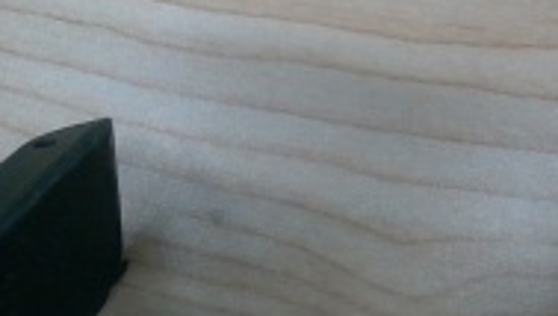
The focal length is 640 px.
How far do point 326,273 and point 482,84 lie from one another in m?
0.044

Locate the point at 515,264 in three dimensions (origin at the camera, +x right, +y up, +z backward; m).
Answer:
(0.037, -0.016, -0.098)

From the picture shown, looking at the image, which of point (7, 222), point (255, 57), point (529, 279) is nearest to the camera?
point (7, 222)

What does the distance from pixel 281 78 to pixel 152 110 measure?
2.4 centimetres

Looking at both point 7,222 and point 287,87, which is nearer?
point 7,222

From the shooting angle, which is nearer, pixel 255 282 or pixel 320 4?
pixel 255 282

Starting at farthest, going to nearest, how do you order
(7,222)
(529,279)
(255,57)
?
(255,57) → (529,279) → (7,222)

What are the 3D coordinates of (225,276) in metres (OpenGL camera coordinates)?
(-0.008, -0.018, -0.100)

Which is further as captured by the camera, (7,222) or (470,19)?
(470,19)

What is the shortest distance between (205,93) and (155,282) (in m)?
0.034

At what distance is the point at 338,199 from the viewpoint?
0.105m

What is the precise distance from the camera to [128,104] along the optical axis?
114 millimetres

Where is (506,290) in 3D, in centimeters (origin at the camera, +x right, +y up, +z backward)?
(3.5, -2.0, -9.6)

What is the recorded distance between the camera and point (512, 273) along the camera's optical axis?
0.320 ft

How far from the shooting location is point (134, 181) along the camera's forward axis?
0.108 meters

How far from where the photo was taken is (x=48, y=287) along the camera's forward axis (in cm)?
7.5

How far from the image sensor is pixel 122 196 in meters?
0.107

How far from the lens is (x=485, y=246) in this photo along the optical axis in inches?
3.92

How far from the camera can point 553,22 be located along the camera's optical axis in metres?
0.117

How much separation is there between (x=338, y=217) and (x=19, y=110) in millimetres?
59

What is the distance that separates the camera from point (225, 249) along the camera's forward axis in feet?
0.335

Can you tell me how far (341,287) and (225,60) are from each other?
4.6 cm
